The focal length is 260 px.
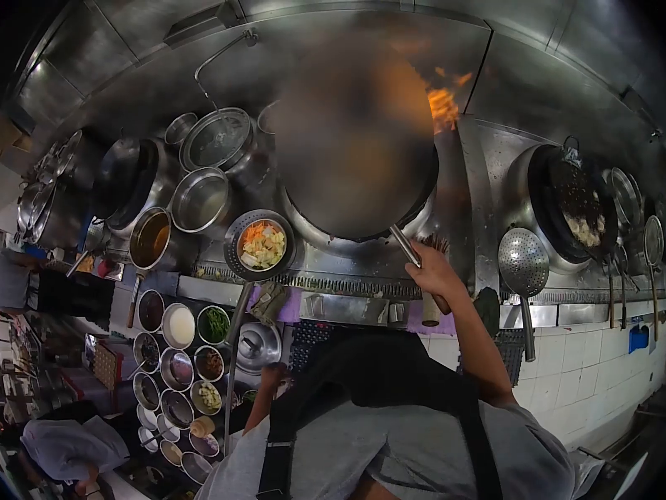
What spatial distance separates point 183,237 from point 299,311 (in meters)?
0.523

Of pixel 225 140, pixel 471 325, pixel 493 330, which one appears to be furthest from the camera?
pixel 225 140

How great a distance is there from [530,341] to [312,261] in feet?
2.471

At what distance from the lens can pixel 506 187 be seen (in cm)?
80.0

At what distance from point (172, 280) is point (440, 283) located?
86.1cm

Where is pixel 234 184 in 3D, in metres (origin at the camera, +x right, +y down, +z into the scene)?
(-0.371, -0.251, 0.896)

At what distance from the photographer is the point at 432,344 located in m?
1.330

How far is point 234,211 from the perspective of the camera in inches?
31.10

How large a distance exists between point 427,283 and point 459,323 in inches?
3.88

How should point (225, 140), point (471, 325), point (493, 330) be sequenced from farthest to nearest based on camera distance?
point (225, 140)
point (493, 330)
point (471, 325)

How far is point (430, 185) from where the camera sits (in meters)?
0.616

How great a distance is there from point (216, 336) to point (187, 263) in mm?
320

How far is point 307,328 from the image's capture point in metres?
1.481

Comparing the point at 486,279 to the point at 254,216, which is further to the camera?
the point at 254,216

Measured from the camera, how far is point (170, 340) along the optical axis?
2.324 ft

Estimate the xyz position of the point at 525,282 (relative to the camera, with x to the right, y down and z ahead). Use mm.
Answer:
(672, 107, 697)

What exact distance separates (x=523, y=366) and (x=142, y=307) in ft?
6.677

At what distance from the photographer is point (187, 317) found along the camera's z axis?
68.5 centimetres

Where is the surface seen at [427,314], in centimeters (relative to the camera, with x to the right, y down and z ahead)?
(25.0, 16.9, 62.8)

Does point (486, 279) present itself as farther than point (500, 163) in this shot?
No

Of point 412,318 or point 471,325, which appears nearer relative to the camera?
point 471,325

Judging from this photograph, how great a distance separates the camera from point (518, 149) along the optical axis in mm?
826

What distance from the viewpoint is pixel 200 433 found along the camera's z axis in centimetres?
53.7
